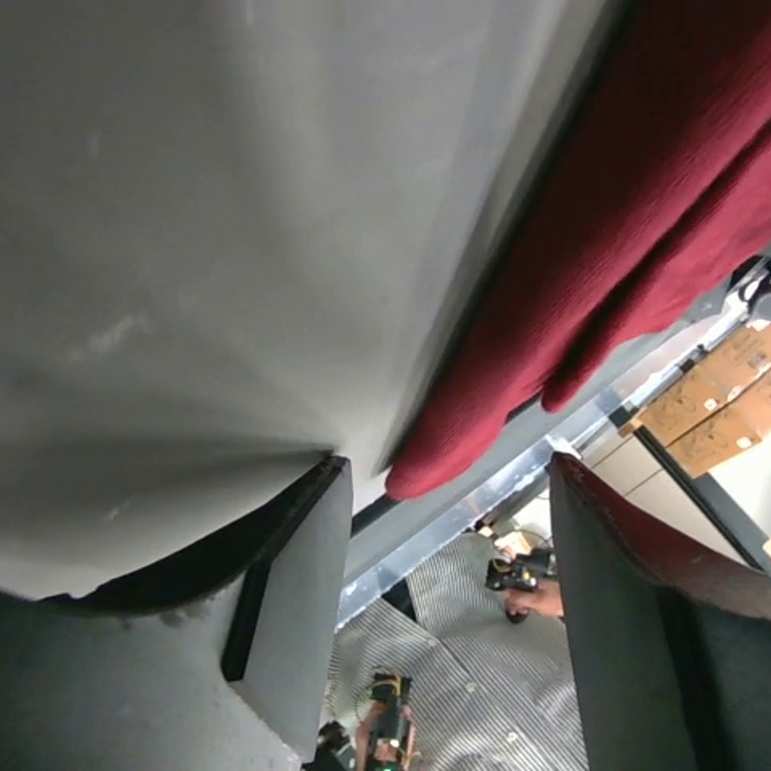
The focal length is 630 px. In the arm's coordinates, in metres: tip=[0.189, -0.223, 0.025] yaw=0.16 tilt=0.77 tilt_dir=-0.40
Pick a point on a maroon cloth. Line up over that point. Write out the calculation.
Maroon cloth: pixel (726, 105)
Where the gripper would land: (398, 408)
Gap right in the picture ≈ 0.050 m
Gap up in the picture ≈ 0.080 m
Picture right, in the arm's axes = (cos(yaw), sin(yaw)) = (cos(0.16), sin(0.16)) = (0.987, 0.159)
Picture up, in the arm's axes = (-sin(yaw), cos(yaw)) = (-0.159, 0.987)
Move = gap right * picture right + gap up * picture up = 0.050 * (0.987, 0.159) + 0.080 * (-0.159, 0.987) = (0.037, 0.087) m
Goal = tip + move = (0.189, -0.223) + (0.037, 0.087) = (0.226, -0.136) m
Distance to move = sqrt(0.037^2 + 0.087^2) = 0.095 m
Lined up before moving (within 0.02 m)? 0.095 >= 0.02, so no
